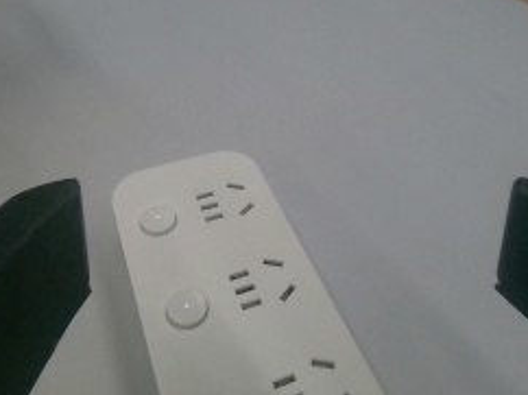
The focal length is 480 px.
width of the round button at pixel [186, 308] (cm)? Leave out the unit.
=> 1.4
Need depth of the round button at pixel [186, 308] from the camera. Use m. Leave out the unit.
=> 0.169
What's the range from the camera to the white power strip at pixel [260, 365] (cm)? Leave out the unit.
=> 15.8
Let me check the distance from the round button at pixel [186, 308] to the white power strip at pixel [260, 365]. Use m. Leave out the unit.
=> 0.032
